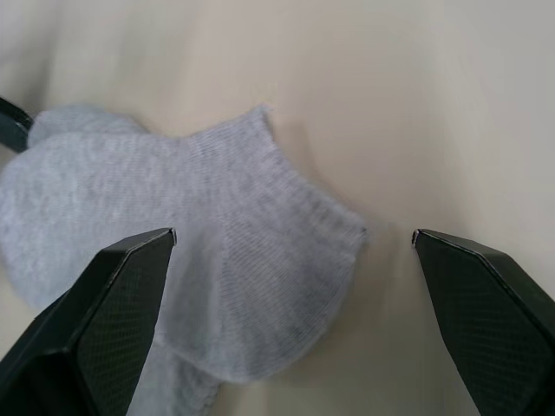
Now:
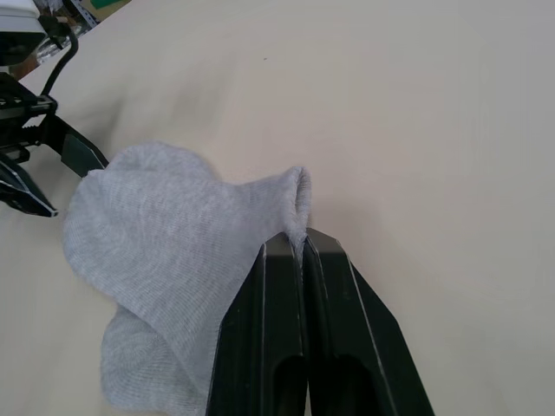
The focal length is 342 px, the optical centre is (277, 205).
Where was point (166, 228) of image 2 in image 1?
[66, 201]
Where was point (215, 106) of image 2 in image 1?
[147, 14]
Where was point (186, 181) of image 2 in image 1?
[90, 139]
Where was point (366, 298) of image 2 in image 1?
on the gripper
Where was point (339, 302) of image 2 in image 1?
on the gripper
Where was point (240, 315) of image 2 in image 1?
on the gripper
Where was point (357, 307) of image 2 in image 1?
on the gripper
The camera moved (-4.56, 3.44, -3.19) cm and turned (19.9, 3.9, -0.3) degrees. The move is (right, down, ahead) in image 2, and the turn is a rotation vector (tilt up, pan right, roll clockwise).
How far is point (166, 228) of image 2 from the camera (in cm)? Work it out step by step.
Match in image 1: (66, 201)
Lens distortion: small
Without the rotation = (66, 201) rotated by (-19.9, -3.9, 0.3) degrees = (18, 326)
Disparity in x = 18 - 166 = -148 px
Pixels from centre = 18 - 277 = -259 px
Depth = (focal length · move right - pixels from centre · move ahead) / disparity = (342 · (-4.56) - (-259) · (-3.19)) / (-148) = (-1559.52 - 826.21) / (-148) = -2385.73 / (-148) = 16.1 cm
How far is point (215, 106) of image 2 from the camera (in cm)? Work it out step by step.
Match in image 1: (147, 14)
Lens distortion: small
Without the rotation = (147, 14) rotated by (-19.9, -3.9, 0.3) degrees = (137, 146)
Disparity in x = 137 - 215 = -78 px
Pixels from centre = 137 - 277 = -140 px
Depth = (focal length · move right - pixels from centre · move ahead) / disparity = (342 · (-4.56) - (-140) · (-3.19)) / (-78) = (-1559.52 - 446.6) / (-78) = -2006.12 / (-78) = 25.7 cm
